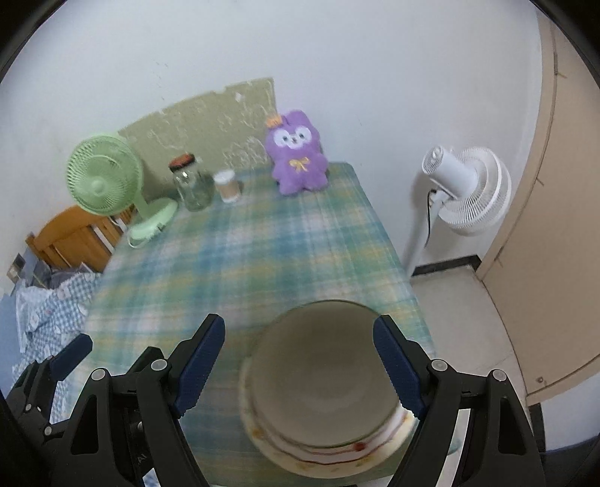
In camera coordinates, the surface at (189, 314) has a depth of 0.359 meters.
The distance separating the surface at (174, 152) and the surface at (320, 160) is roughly 0.432 meters.
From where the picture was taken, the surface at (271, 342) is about 0.187 meters away.
